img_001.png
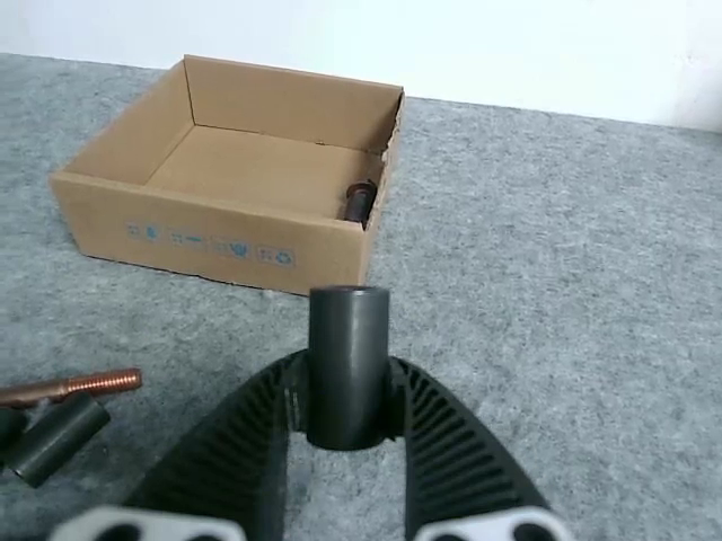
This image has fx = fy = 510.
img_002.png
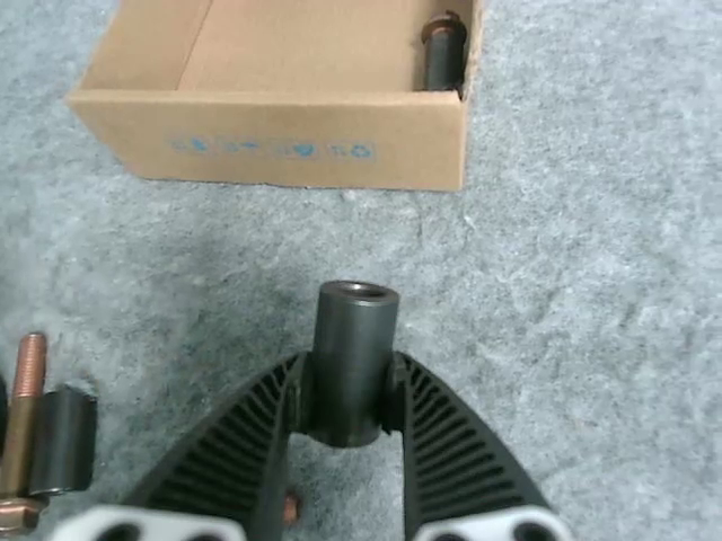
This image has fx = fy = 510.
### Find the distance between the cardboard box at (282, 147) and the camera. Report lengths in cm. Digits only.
19.7

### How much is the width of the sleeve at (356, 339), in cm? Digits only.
1.7

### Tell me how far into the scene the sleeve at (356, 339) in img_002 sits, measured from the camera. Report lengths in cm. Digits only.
11.6

